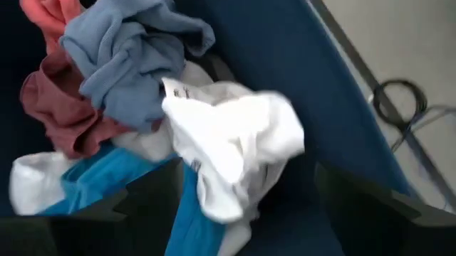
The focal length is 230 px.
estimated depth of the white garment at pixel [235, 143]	7 in
